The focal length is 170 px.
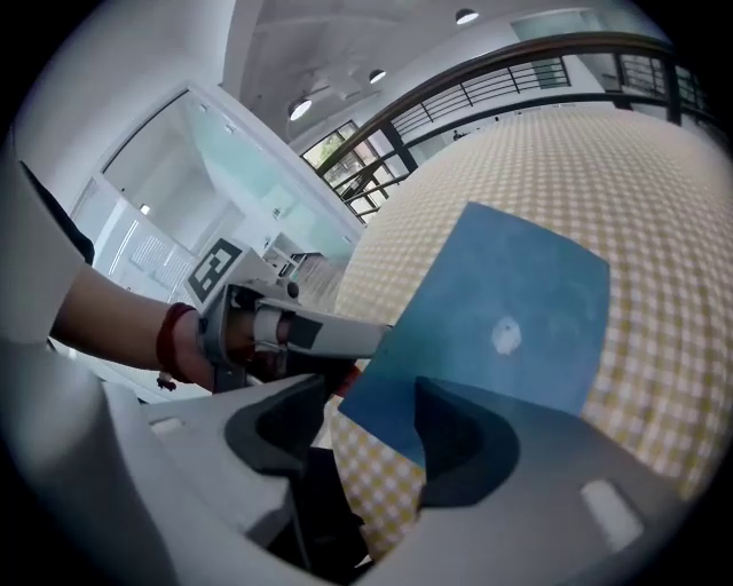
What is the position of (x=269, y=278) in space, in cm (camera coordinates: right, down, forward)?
(-9.8, -1.3, 15.6)

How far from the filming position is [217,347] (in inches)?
3.91

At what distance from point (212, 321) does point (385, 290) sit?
23.5cm

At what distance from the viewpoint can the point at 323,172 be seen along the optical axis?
1365 millimetres

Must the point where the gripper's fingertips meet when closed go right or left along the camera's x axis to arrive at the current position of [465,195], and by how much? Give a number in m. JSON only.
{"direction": "right", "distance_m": 0.182}

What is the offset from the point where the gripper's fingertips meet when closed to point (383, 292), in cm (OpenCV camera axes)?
(3.1, -5.2, 18.0)

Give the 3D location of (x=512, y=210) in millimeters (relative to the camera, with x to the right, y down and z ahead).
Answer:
(199, -114, 185)

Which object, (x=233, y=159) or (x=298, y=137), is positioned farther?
(x=298, y=137)

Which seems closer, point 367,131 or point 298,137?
point 367,131

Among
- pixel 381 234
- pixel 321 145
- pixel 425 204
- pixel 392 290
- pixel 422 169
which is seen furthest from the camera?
pixel 321 145

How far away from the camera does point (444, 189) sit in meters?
0.317

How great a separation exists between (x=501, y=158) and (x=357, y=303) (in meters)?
0.428

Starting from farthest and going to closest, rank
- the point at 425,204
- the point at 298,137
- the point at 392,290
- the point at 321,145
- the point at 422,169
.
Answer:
the point at 321,145 → the point at 298,137 → the point at 422,169 → the point at 425,204 → the point at 392,290

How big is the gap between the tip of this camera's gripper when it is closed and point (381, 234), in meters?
0.336

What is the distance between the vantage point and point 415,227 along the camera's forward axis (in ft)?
1.027

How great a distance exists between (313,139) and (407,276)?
20.485ft

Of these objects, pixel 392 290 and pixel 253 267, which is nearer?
pixel 253 267

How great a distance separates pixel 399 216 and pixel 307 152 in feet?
20.606

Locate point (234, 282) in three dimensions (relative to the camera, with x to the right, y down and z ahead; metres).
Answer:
(-0.106, -0.008, 0.115)

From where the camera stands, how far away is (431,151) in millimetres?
5525

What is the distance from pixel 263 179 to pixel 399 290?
5.594 feet

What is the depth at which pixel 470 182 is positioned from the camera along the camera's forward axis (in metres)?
0.275

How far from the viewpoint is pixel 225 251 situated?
121mm

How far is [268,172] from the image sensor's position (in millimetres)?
1180

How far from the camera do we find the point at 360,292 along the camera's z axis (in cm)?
33.0

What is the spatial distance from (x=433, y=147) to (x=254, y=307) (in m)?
8.144
